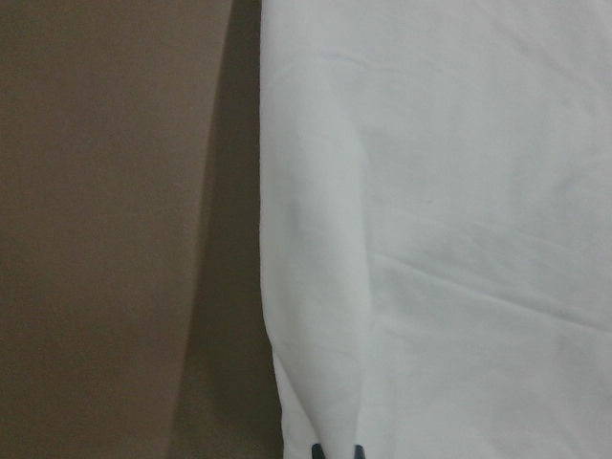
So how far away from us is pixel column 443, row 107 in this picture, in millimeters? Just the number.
241
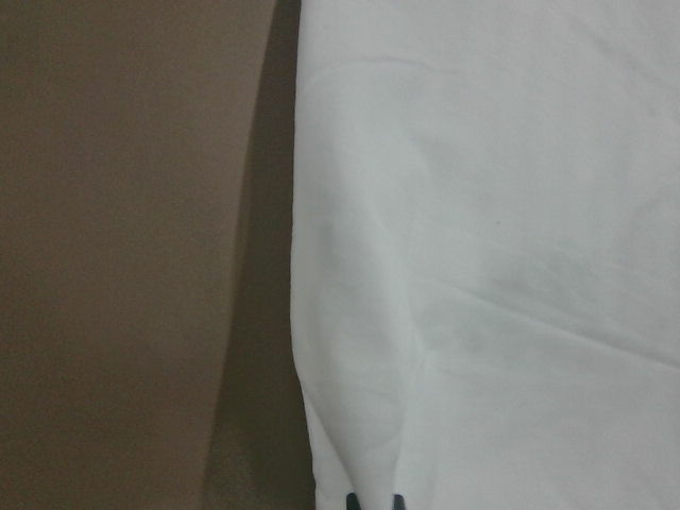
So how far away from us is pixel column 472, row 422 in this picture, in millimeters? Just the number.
202
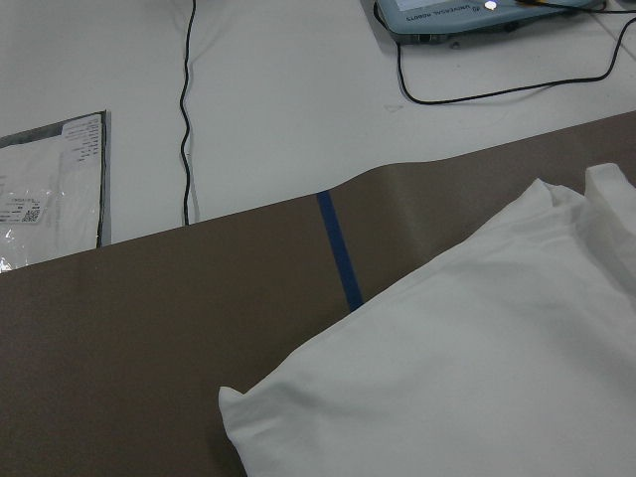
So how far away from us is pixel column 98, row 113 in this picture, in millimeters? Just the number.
598
